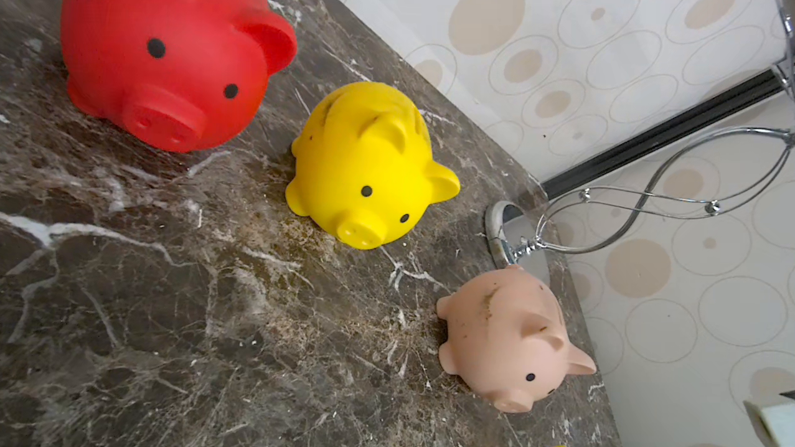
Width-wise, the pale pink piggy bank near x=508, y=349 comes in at 10.7 centimetres.
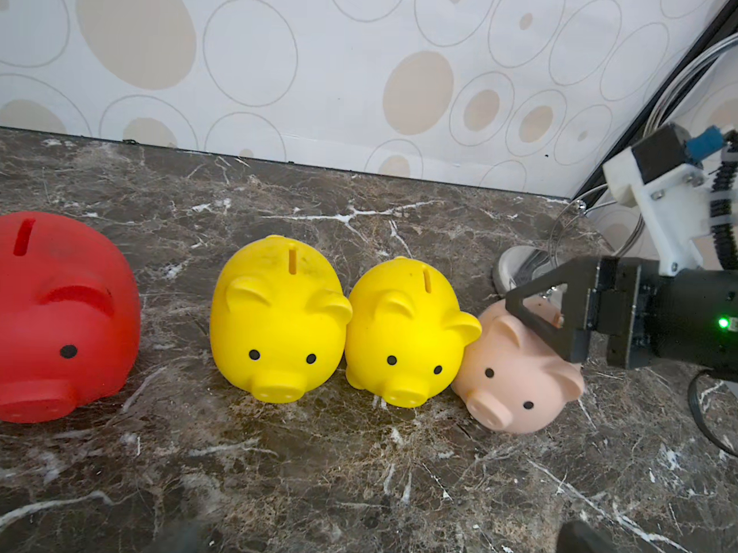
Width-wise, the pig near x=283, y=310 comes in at 9.2 centimetres.
